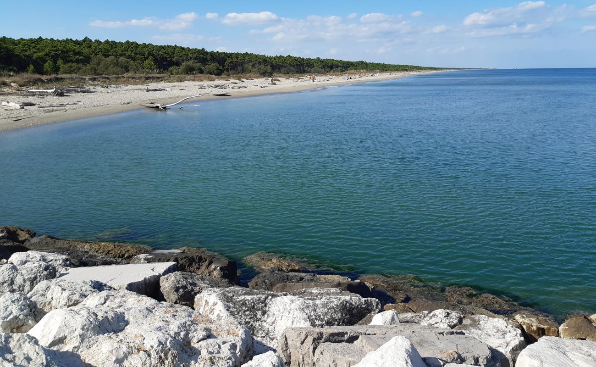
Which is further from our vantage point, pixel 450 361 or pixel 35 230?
pixel 35 230

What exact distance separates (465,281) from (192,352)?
905 centimetres

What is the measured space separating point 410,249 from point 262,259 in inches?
198

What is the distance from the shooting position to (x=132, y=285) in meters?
9.95

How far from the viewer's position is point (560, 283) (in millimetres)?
12719

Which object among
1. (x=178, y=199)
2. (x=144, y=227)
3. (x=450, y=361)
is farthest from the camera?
(x=178, y=199)

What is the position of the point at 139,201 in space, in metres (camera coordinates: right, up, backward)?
(-7.25, -0.81, -20.12)

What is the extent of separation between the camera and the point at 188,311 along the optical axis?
329 inches

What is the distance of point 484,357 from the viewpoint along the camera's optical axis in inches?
273

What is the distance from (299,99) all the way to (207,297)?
62254mm

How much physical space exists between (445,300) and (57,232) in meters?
14.2

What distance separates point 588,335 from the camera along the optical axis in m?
9.58

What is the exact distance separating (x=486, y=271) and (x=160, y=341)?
34.2ft

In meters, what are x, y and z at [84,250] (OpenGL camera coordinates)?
(-6.90, -2.16, -14.22)

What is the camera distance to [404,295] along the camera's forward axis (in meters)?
12.1

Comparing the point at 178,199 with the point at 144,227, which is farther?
the point at 178,199

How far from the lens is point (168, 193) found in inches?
834

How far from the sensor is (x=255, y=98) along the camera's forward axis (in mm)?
69688

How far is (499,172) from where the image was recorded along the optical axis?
23453 millimetres

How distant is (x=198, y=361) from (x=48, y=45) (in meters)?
78.6

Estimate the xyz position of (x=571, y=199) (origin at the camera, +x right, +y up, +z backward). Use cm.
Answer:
(1186, -69, -1909)

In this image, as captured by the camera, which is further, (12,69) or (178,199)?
(12,69)

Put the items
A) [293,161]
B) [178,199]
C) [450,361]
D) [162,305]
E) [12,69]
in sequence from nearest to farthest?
[450,361], [162,305], [178,199], [293,161], [12,69]
